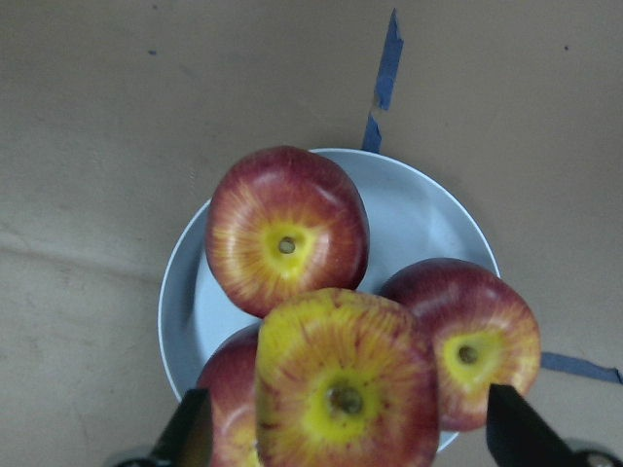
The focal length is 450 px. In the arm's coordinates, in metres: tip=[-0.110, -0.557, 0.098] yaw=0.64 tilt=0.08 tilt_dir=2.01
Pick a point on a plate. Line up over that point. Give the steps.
Plate: at (418, 203)
Where the gripper would land: (347, 399)
Error right in the picture ≈ 0.046 m
Error up in the picture ≈ 0.073 m
Picture right, in the arm's axes = (cos(yaw), sin(yaw)) = (cos(0.64), sin(0.64)) = (0.802, 0.597)
Picture up, in the arm's axes = (-sin(yaw), cos(yaw)) = (-0.597, 0.802)
Move = error right × picture right + error up × picture up = 0.046 × (0.802, 0.597) + 0.073 × (-0.597, 0.802) = (-0.007, 0.086) m
Target = tip + move = (-0.110, -0.557) + (-0.007, 0.086) = (-0.117, -0.471) m
Length of the move = √((-0.007)² + 0.086²) = 0.086 m
Lined up already (within 0.02 m)? 0.086 ≥ 0.02, so no
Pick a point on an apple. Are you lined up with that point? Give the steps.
Apple: at (340, 379)
Where the gripper would land: (347, 399)
Error right in the picture ≈ -0.004 m
Error up in the picture ≈ 0.018 m
Picture right, in the arm's axes = (cos(yaw), sin(yaw)) = (cos(0.64), sin(0.64)) = (0.802, 0.597)
Picture up, in the arm's axes = (-sin(yaw), cos(yaw)) = (-0.597, 0.802)
Move = error right × picture right + error up × picture up = -0.004 × (0.802, 0.597) + 0.018 × (-0.597, 0.802) = (-0.014, 0.012) m
Target = tip + move = (-0.110, -0.557) + (-0.014, 0.012) = (-0.124, -0.545) m
Length of the move = √((-0.014)² + 0.012²) = 0.018 m
Lined up (within 0.02 m)? 0.018 < 0.02, so yes
